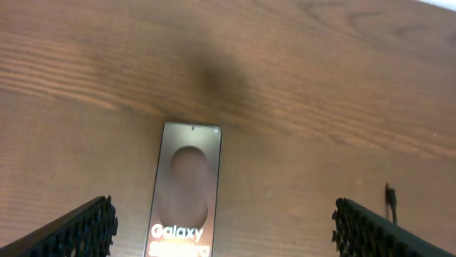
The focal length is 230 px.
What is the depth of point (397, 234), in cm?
6.5
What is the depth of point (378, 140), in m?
0.37
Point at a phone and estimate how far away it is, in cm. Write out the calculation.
Position in the image: (179, 238)
Edges: (154, 189), (216, 194)
Apparent size = √((216 − 154)² + (194 − 189)²) = 62 px
Physical size ≈ 7.6 cm
Depth = focal length × physical size / apparent size = 230 × 7.6 / 62 = 28.2 cm
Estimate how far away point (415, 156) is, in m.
0.38
